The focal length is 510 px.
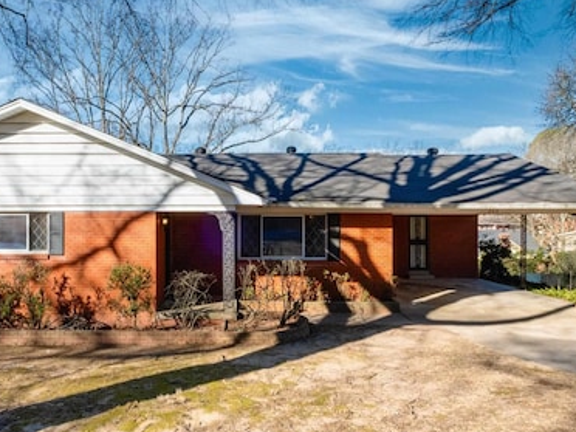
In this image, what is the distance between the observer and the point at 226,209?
1090 centimetres

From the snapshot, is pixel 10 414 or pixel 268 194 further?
pixel 268 194

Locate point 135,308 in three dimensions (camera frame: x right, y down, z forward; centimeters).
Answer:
(-322, 196, 1033)

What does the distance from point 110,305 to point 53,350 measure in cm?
162

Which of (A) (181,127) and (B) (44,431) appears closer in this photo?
(B) (44,431)

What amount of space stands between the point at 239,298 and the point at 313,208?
9.75ft

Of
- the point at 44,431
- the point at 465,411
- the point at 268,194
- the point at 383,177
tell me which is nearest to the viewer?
the point at 44,431

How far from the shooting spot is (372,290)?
44.6 ft

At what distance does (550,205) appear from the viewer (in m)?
13.2

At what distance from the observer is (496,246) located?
847 inches

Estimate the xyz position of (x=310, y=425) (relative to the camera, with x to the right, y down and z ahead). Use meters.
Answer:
(0.23, 2.30, 5.65)

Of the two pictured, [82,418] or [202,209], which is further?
[202,209]

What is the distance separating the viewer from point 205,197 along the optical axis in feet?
35.2

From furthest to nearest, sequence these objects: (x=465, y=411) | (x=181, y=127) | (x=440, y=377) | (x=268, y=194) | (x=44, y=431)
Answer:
(x=181, y=127) → (x=268, y=194) → (x=440, y=377) → (x=465, y=411) → (x=44, y=431)

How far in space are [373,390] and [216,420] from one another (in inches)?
90.8

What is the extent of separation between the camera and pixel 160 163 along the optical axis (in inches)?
411

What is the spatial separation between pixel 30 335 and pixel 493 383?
8093 millimetres

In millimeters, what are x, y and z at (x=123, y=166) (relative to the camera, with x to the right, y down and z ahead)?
(-3531, -1059, 10456)

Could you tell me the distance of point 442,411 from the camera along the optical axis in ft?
20.4

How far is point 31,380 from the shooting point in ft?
23.4

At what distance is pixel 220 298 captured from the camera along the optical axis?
1352 centimetres

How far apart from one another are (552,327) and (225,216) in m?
7.36

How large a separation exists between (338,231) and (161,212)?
16.2ft
